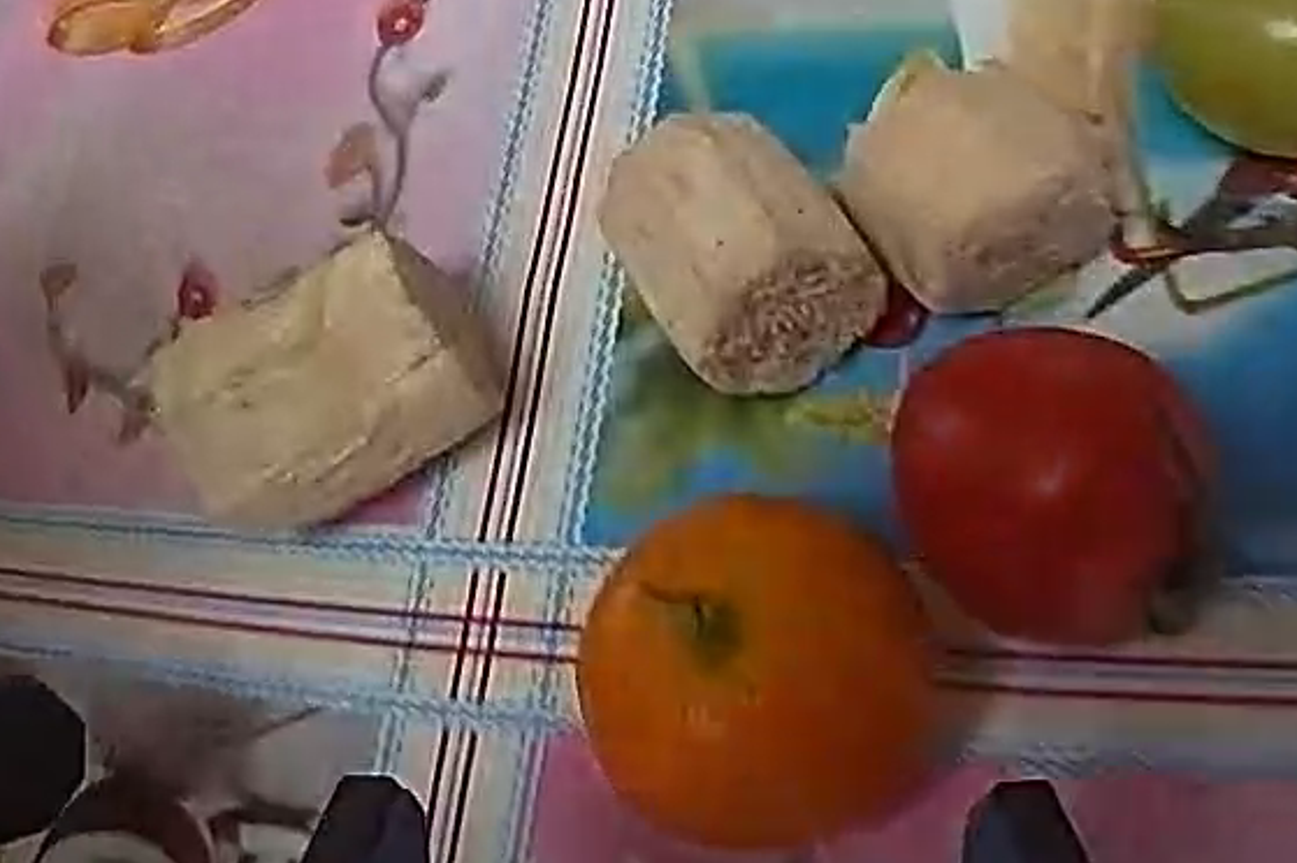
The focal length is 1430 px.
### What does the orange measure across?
3.4 cm

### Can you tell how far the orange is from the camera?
12.7 cm

